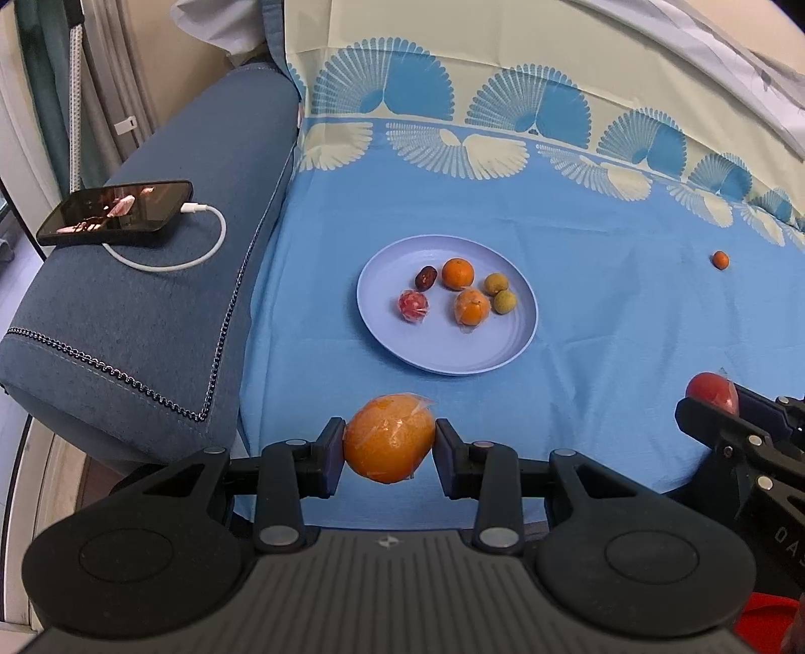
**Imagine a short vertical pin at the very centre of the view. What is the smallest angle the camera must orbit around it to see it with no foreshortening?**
approx. 54 deg

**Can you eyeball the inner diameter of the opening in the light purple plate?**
approx. 19 centimetres

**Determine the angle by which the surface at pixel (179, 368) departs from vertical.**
approx. 18 deg

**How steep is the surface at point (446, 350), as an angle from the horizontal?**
approx. 2 deg

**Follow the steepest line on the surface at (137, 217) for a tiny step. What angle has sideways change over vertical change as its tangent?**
approx. 81 deg

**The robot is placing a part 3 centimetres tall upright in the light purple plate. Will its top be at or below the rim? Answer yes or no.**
no

